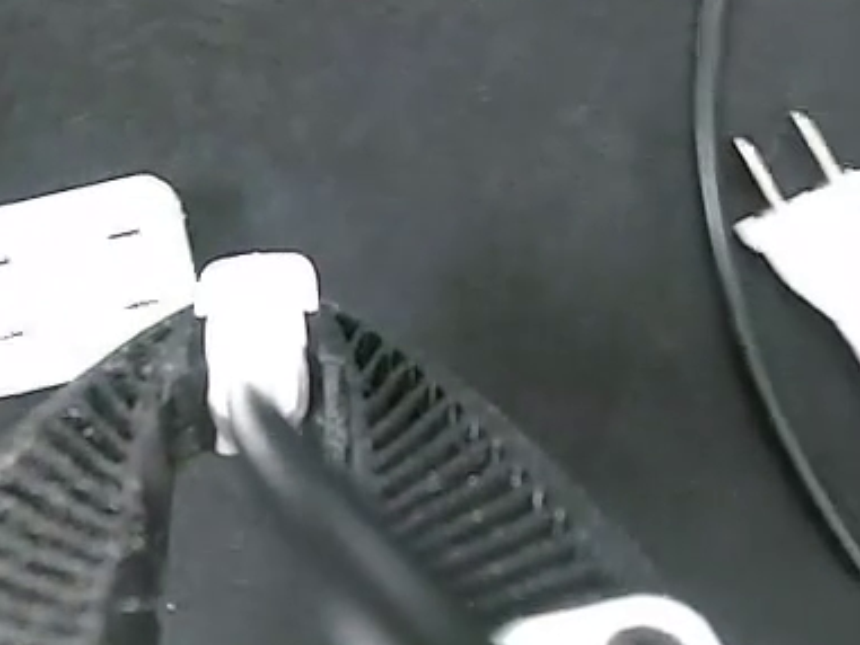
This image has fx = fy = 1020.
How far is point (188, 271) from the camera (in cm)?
17.6
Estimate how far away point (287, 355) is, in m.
0.124
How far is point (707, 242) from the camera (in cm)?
19.5
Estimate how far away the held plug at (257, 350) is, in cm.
12.0
